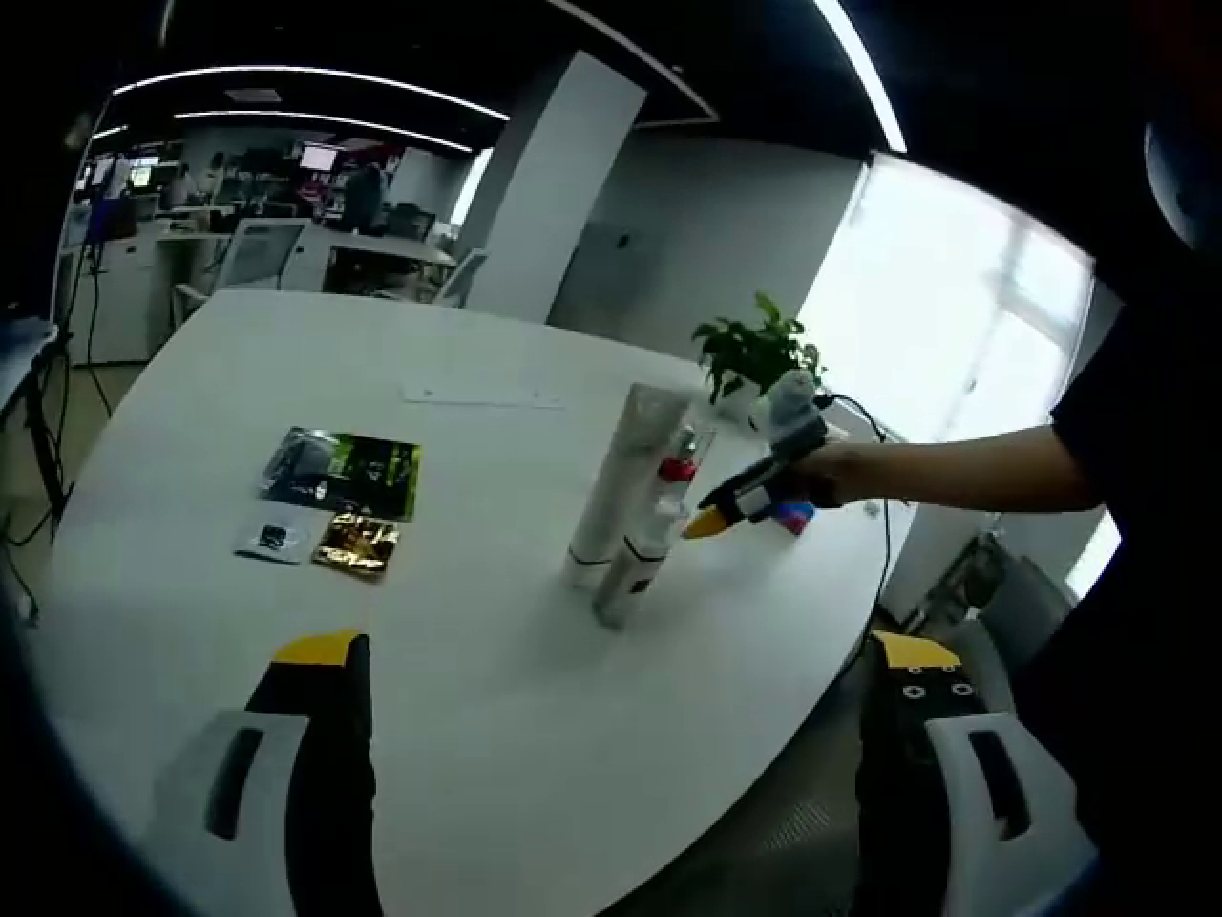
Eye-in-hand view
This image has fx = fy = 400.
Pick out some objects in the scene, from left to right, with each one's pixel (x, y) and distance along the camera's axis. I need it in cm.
- gold foil packet: [359, 545]; 27.1 cm
- office chair: [403, 220]; 277.2 cm
- office chair: [451, 293]; 179.8 cm
- white bottle: [642, 553]; 28.2 cm
- green potted plant: [741, 362]; 103.0 cm

